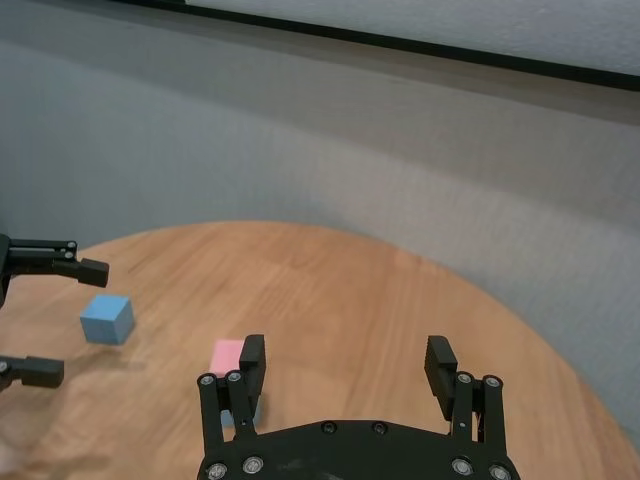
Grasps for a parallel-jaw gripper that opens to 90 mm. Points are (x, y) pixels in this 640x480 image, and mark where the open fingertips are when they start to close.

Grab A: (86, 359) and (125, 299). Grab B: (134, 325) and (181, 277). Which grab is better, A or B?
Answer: A

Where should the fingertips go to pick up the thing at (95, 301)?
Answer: [[81, 358], [138, 300]]

